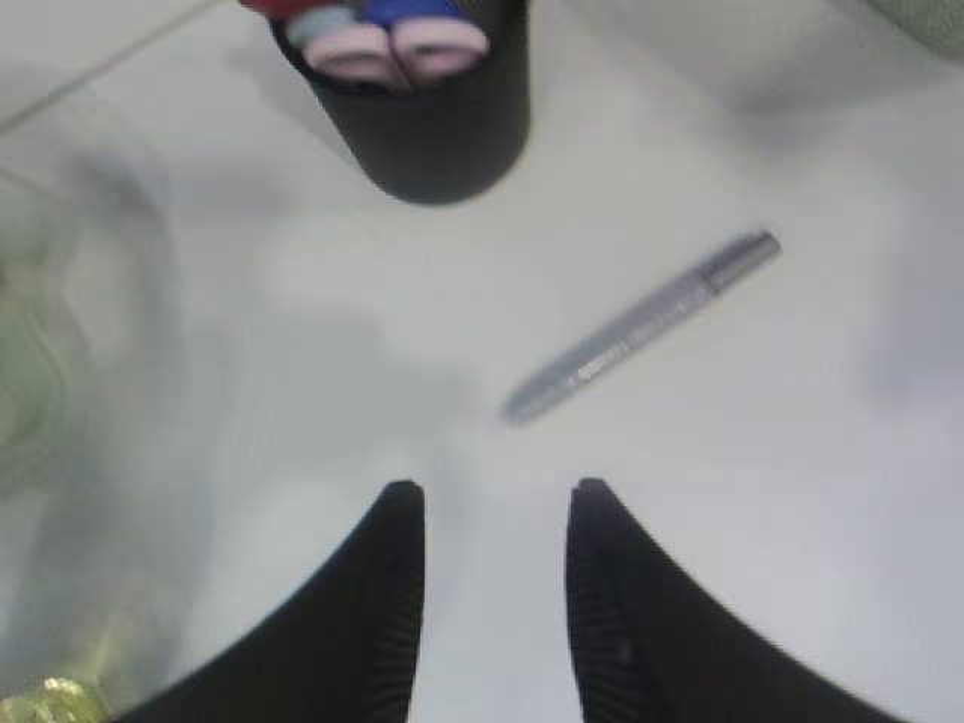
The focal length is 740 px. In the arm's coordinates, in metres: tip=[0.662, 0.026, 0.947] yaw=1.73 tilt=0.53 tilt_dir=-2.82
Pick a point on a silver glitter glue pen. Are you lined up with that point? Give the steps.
Silver glitter glue pen: at (645, 324)
Going straight down, the gripper lands at: (530, 483)
Error right in the image ≈ 0.047 m
Error up in the image ≈ 0.064 m
Image right, in the arm's axes = (cos(yaw), sin(yaw)) = (cos(1.73), sin(1.73)) = (-0.159, 0.987)
Image up, in the arm's axes = (-sin(yaw), cos(yaw)) = (-0.987, -0.159)
Move = error right * image right + error up * image up = 0.047 * (-0.159, 0.987) + 0.064 * (-0.987, -0.159) = (-0.071, 0.036) m
Goal = tip + move = (0.662, 0.026) + (-0.071, 0.036) = (0.591, 0.062) m
Length of the move = sqrt((-0.071)^2 + 0.036^2) = 0.080 m
Lined up (within 0.02 m)? 0.080 >= 0.02, so no
